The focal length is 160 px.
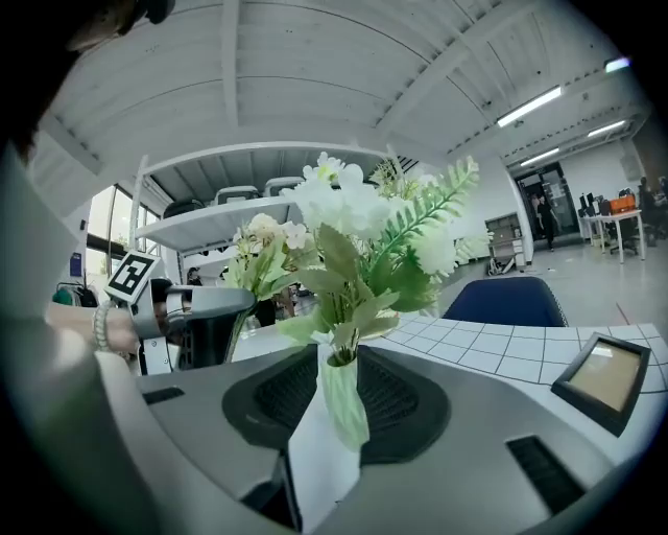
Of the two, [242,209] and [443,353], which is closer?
[443,353]

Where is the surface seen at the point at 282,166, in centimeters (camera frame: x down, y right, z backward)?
(-80.4, -42.6, -109.1)

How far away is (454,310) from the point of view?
45.7cm

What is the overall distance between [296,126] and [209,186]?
1318mm

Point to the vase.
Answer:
(340, 402)

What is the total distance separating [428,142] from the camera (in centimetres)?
232.9

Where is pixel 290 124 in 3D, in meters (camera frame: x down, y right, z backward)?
(-1.751, -0.554, -1.497)

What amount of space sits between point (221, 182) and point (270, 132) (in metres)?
1.011

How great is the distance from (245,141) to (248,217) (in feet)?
4.330

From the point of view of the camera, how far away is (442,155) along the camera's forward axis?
8.622ft

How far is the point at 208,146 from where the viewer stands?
1.250 m

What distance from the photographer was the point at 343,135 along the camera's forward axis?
69.73 inches

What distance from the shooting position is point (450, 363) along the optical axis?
23.6 centimetres

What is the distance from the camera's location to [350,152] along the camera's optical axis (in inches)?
42.97

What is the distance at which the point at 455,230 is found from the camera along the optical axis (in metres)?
3.882

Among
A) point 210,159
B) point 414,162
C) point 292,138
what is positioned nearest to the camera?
point 210,159

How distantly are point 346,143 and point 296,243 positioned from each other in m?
2.260

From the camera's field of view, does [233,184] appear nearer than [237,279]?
No
